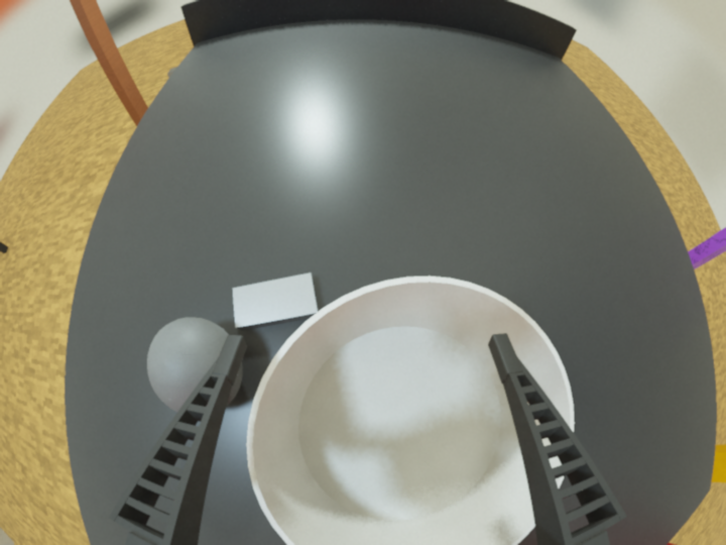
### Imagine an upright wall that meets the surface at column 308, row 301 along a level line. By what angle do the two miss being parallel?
approximately 90°

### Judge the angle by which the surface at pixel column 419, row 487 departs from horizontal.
approximately 0°

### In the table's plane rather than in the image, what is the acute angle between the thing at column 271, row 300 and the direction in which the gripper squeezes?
approximately 13°

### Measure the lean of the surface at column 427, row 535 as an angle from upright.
approximately 10°

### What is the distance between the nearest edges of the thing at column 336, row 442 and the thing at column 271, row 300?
approximately 0.9 inches

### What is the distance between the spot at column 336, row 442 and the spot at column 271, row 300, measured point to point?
approximately 4.4 inches

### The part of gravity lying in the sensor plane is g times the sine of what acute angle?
approximately 22°

